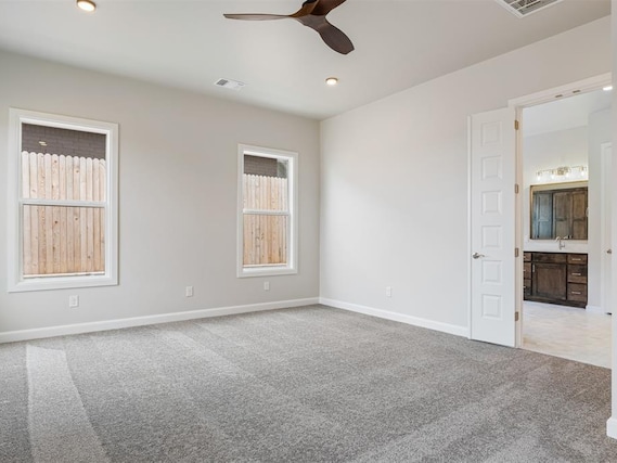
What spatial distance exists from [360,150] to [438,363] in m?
3.26

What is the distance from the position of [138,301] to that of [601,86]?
5277mm

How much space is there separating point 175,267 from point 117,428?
285 cm

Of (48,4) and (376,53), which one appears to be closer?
(48,4)

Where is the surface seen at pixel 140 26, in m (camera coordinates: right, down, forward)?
(-1.48, -1.81, 3.35)

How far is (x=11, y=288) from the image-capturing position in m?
3.95

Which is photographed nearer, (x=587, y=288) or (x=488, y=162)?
(x=488, y=162)

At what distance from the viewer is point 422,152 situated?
178 inches

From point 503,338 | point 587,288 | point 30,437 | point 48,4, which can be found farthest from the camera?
point 587,288

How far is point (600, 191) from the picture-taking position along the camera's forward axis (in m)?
5.37

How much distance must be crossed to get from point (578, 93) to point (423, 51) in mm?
1464

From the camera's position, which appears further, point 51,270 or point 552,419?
point 51,270

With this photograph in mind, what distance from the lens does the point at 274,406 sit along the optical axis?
8.01 feet

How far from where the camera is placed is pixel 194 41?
11.8 ft

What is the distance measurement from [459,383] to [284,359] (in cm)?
148

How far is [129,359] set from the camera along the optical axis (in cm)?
340

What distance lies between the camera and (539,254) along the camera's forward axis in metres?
6.31

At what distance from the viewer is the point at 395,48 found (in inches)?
142

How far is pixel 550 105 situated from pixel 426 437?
504 cm

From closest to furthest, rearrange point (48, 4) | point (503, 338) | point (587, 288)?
1. point (48, 4)
2. point (503, 338)
3. point (587, 288)

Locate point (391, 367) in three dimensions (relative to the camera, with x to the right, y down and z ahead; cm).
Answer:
(71, 115, 312)

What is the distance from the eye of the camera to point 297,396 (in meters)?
2.59

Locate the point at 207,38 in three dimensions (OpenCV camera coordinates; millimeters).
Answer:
(-939, -1805, 3523)
